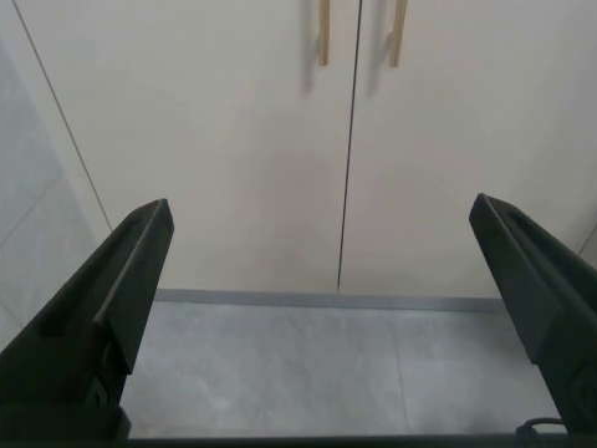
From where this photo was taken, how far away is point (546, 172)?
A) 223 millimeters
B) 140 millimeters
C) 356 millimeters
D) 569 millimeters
D

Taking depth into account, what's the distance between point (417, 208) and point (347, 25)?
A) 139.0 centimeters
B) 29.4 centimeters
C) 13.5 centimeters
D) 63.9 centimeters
B

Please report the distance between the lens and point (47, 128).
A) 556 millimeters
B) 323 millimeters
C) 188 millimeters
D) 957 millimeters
A

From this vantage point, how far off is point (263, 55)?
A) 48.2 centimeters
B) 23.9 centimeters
A

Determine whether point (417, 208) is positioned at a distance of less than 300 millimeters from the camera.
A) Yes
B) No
B

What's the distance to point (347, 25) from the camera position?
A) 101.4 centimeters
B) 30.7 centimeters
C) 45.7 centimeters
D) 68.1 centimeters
C

